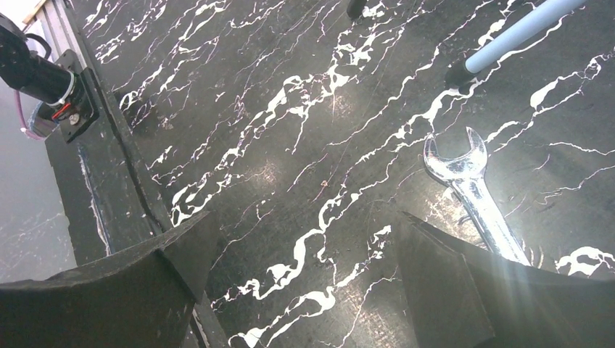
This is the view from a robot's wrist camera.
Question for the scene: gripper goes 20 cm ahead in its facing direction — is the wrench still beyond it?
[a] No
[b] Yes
a

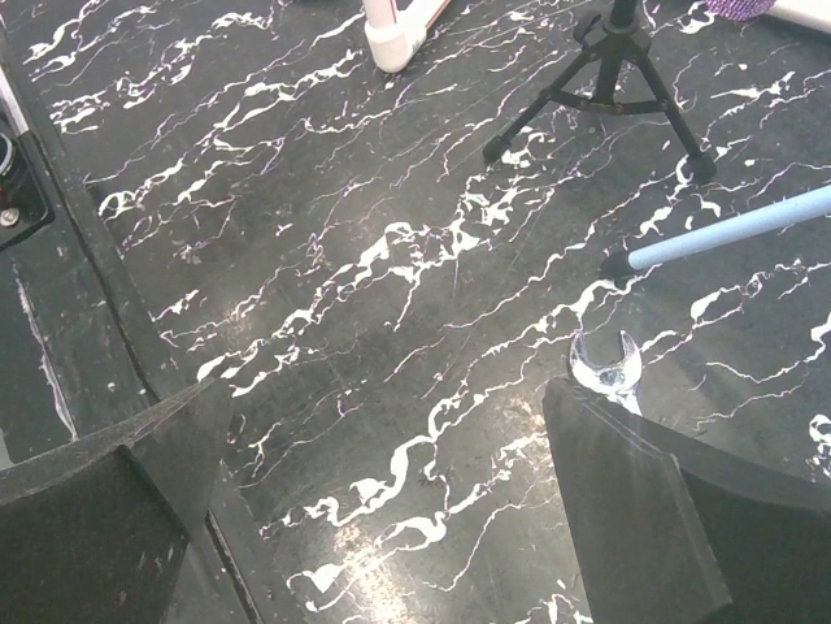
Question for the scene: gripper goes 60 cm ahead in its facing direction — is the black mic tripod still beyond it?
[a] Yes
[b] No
b

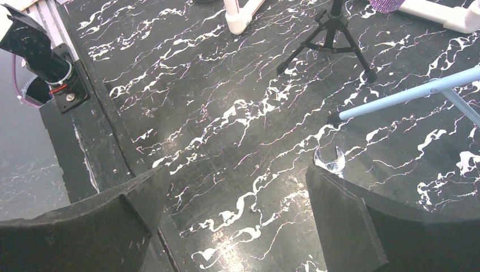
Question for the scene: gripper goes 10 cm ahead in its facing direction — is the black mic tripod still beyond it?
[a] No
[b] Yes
b

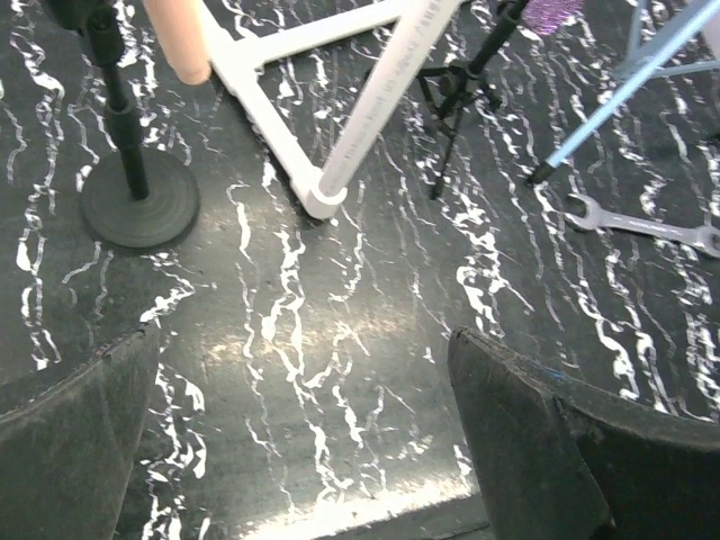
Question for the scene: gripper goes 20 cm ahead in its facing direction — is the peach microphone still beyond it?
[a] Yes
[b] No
a

